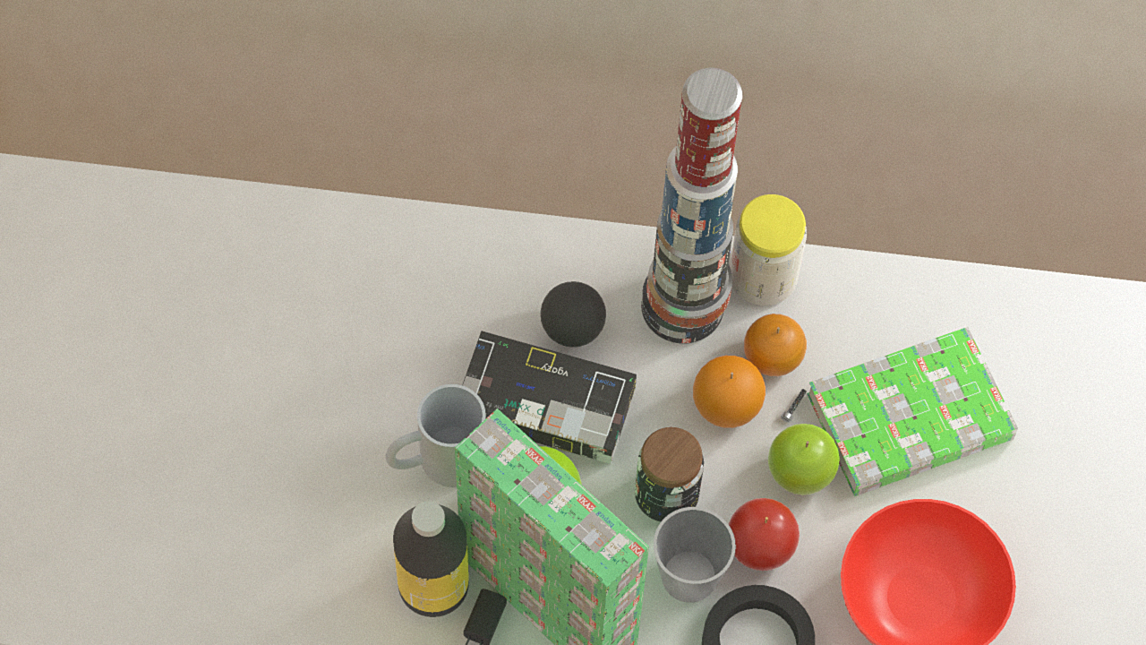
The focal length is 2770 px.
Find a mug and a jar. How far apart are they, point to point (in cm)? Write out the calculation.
Mug: at (440, 432), depth ≈ 277.5 cm
Jar: at (767, 250), depth ≈ 273.9 cm
Offset in the image plane ≈ 37.1 cm
Depth offset = 277.5 - 273.9 = 3.6 cm
Total distance = sqrt(offset in the image plane^2 + depth offset^2) = sqrt(37.1^2 + 3.6^2) = 37.3 cm
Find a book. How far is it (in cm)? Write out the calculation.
Position in the image: (911, 410)
Edges: (833, 439), (994, 380)
Size in pixels = sqrt((994 - 833)^2 + (439 - 380)^2) = 171 px
Physical size ≈ 17.6 cm
Distance from the camera = focal length * physical size / size in pixels = 2770 * 17.6 / 171 = 285.1 cm
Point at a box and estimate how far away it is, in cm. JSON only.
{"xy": [547, 539], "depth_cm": 245.5}
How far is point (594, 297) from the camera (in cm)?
278.1
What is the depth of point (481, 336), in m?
2.79
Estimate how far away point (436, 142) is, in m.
3.18
